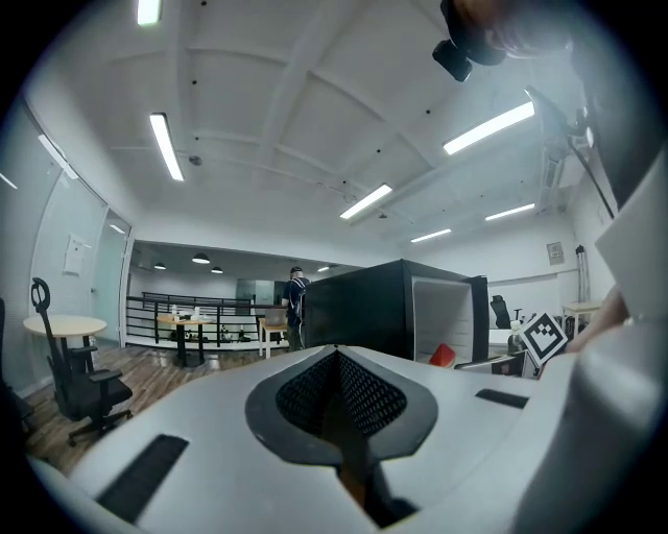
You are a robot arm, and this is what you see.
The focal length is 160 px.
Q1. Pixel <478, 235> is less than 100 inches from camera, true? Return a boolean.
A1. False

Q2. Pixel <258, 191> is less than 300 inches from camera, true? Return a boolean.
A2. True

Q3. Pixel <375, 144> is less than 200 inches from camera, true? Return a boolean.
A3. True

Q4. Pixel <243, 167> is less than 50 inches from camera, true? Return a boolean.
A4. False

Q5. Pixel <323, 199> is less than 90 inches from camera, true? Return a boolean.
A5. False

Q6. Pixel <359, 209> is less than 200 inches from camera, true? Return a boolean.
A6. True

